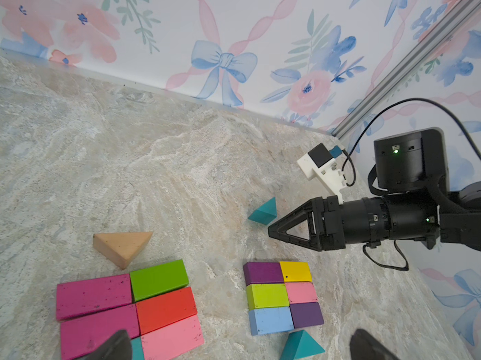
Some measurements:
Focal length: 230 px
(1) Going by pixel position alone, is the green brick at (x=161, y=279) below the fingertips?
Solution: No.
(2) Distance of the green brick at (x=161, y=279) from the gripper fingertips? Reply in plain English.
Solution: Right now, the green brick at (x=161, y=279) is 7.2 in from the gripper tips.
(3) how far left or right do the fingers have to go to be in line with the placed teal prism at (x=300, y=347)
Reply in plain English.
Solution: The left/right displacement of the placed teal prism at (x=300, y=347) relative to the tool tip is 2.9 in right.
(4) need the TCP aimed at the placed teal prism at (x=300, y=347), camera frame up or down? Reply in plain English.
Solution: To be aimed dead at the placed teal prism at (x=300, y=347), I should move in my camera view down.
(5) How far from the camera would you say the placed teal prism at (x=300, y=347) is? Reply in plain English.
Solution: As far as I can tell, the placed teal prism at (x=300, y=347) is 11.3 in from the camera.
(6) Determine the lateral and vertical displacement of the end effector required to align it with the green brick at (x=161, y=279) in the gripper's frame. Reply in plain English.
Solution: To line the gripper up with the green brick at (x=161, y=279) in its own frame, it should move 3.5 in left and 3.7 in down.
